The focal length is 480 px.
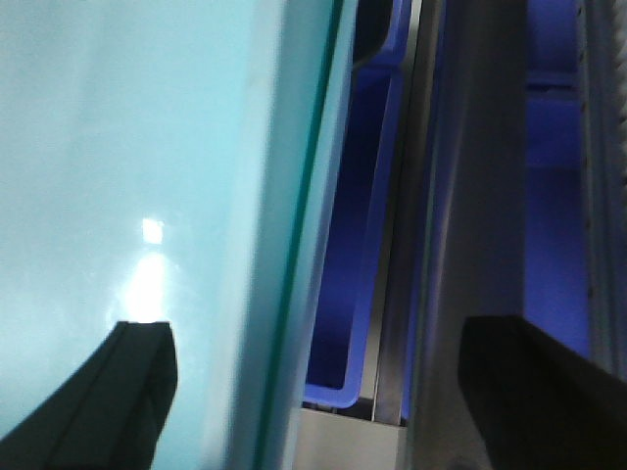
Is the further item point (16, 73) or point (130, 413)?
point (16, 73)

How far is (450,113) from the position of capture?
24.9 centimetres

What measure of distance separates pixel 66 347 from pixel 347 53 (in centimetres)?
16.1

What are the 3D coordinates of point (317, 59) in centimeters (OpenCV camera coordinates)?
(0.1, -4.5, 13.8)

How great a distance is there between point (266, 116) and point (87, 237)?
0.421 ft

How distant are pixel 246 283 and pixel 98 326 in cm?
11.8

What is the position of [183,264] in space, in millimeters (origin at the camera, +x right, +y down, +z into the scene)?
(-54, 19, 204)

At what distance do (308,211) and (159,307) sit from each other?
3.82 inches

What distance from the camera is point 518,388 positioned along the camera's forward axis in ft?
0.274

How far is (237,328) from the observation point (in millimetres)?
111

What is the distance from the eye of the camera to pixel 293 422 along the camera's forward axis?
0.136 metres

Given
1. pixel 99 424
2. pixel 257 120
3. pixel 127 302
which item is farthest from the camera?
pixel 127 302

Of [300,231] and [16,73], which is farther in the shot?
[16,73]

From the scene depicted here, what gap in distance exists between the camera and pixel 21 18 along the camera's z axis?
21.8 centimetres

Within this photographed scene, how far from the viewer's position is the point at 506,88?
25.1 cm

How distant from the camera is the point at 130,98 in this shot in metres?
0.217

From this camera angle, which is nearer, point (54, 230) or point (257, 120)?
point (257, 120)

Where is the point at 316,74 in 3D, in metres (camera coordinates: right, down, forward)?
(0.001, -0.041, 0.138)

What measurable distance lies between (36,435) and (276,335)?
63 mm

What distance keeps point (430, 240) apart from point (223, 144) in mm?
106

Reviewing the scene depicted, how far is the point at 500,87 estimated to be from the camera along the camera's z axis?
251 millimetres

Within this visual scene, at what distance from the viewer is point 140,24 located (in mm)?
217

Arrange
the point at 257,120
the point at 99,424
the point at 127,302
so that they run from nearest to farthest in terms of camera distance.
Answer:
the point at 99,424 → the point at 257,120 → the point at 127,302
